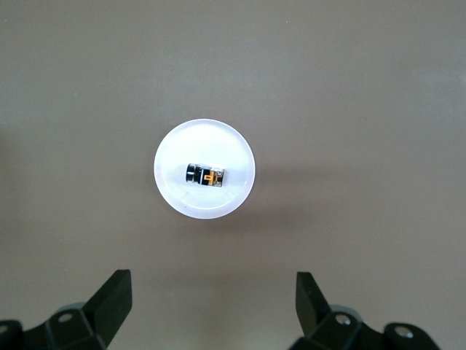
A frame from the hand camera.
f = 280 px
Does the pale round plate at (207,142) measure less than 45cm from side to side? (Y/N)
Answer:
Y.
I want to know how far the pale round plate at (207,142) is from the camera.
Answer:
528mm.
